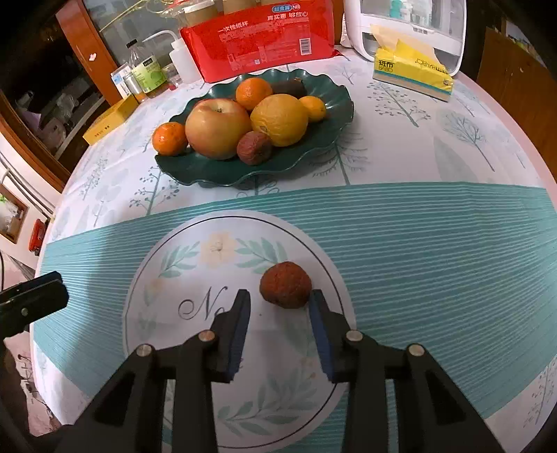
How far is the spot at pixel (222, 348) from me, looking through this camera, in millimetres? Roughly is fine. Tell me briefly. Approximately 71 millimetres.
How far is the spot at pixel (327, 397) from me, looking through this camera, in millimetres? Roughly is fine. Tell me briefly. Approximately 108 millimetres.
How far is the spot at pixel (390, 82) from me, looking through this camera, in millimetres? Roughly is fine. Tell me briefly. Approximately 237 millimetres.
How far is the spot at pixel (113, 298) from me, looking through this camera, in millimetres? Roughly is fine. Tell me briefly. Approximately 167 millimetres.
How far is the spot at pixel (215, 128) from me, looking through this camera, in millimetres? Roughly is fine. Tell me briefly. Approximately 161 millimetres.
